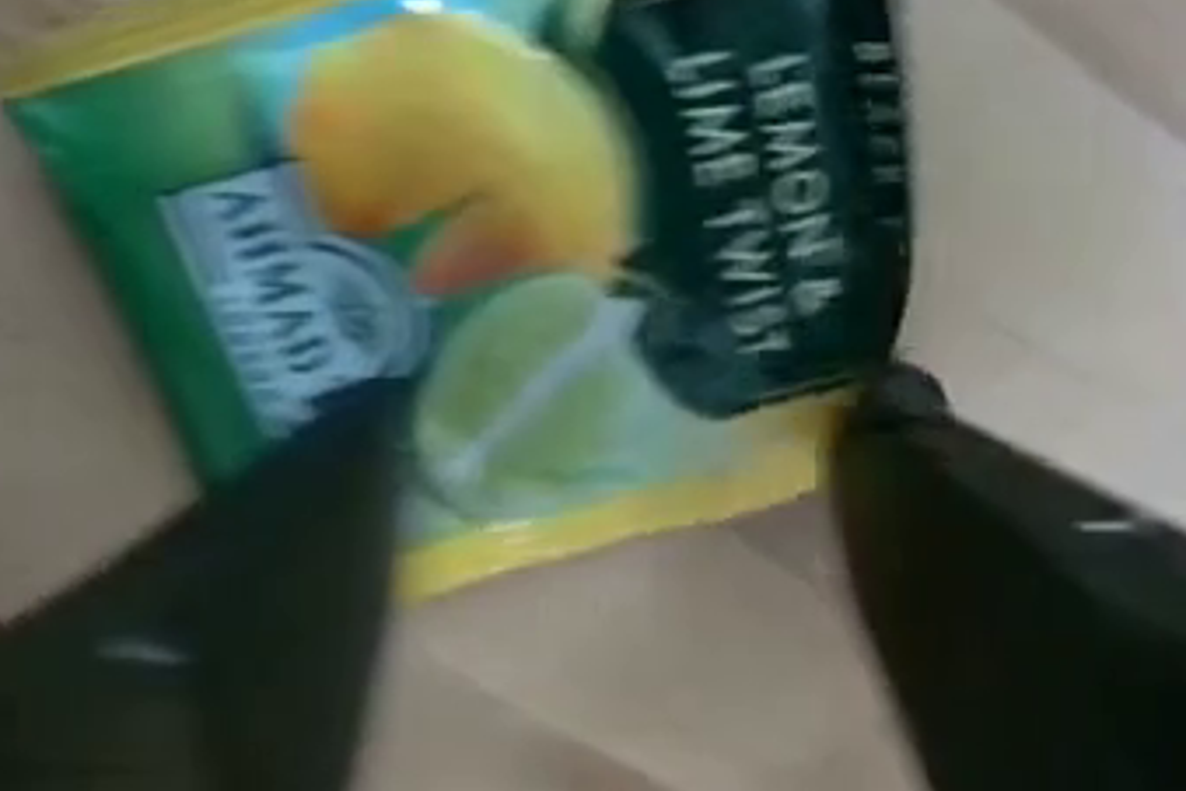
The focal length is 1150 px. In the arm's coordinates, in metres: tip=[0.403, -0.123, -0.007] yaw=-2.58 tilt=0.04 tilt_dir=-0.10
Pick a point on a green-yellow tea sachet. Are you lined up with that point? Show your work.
Green-yellow tea sachet: at (505, 253)
Spot straight below the gripper: (638, 437)
Error right in the image ≈ -0.012 m
Error up in the image ≈ 0.020 m
Image right, in the arm's axes = (cos(yaw), sin(yaw)) = (cos(-2.58), sin(-2.58)) = (-0.846, -0.533)
Image up, in the arm's axes = (-sin(yaw), cos(yaw)) = (0.533, -0.846)
Move = error right × image right + error up × image up = -0.012 × (-0.846, -0.533) + 0.020 × (0.533, -0.846) = (0.021, -0.011) m
New position = tip + move = (0.403, -0.123) + (0.021, -0.011) = (0.424, -0.134) m
Length of the move = √(0.021² + (-0.011)²) = 0.024 m
Lined up (within 0.02 m)? 0.024 ≥ 0.02, so no
